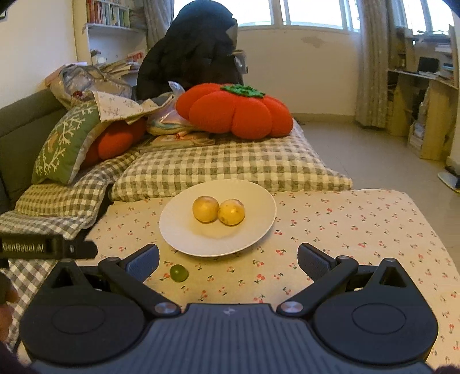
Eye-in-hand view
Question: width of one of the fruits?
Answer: About 2.0 in

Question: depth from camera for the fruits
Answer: About 15.6 in

